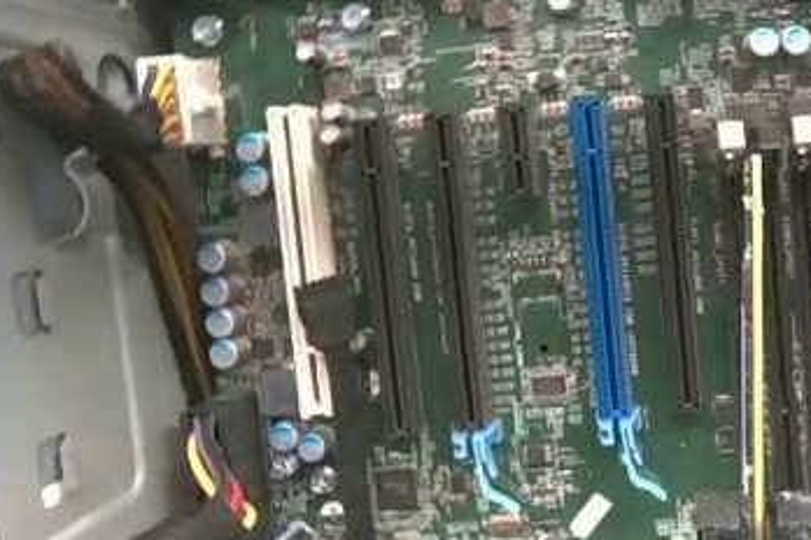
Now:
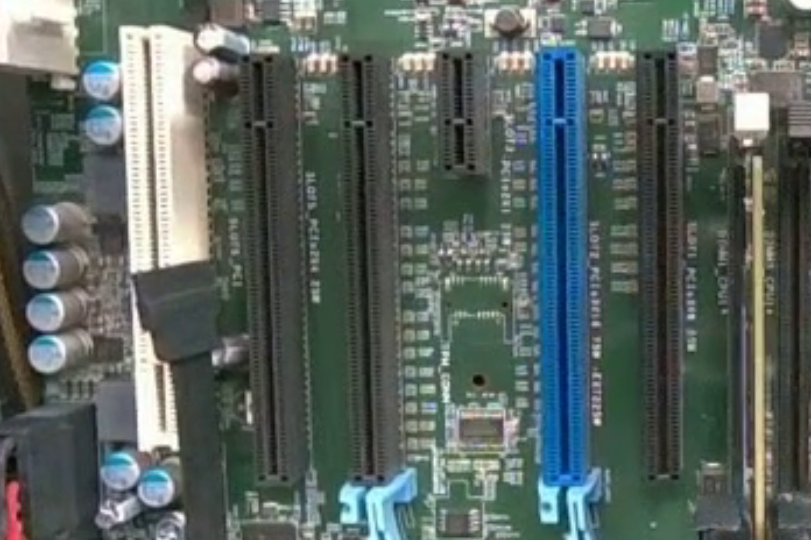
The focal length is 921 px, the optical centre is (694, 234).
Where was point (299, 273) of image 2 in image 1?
[405, 279]
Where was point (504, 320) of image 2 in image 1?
[559, 301]
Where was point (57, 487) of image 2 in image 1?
[241, 451]
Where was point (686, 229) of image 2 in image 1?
[689, 223]
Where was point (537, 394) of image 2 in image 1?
[588, 354]
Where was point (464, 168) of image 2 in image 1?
[524, 191]
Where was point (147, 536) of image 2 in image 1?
[303, 487]
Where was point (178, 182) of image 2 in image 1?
[314, 218]
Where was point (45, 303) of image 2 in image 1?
[219, 317]
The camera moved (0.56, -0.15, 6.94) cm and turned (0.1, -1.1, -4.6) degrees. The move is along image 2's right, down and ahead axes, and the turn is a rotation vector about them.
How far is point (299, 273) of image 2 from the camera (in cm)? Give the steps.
Match in image 1: (405, 279)
Lens distortion: small
Without the rotation = (405, 279) rotated by (-0.1, 1.1, 4.6) degrees = (422, 258)
Disparity in x = 422 − 299 = 123 px
Pixels from centre = 422 − 694 = -272 px
Depth = (focal length × move right − pixels from centre × move ahead) ÷ disparity = (921 × 0.56 − (-272) × 6.94) ÷ 123 = (515.76 − (-1887.68)) ÷ 123 = 2403.44 ÷ 123 = 19.5 cm
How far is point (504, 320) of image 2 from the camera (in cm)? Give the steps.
Match in image 1: (559, 301)
Lens distortion: small
Without the rotation = (559, 301) rotated by (-0.1, 1.1, 4.6) degrees = (572, 292)
Disparity in x = 572 − 504 = 68 px
Pixels from centre = 572 − 694 = -122 px
Depth = (focal length × move right − pixels from centre × move ahead) ÷ disparity = (921 × 0.56 − (-122) × 6.94) ÷ 68 = (515.76 − (-846.68)) ÷ 68 = 1362.44 ÷ 68 = 20.0 cm
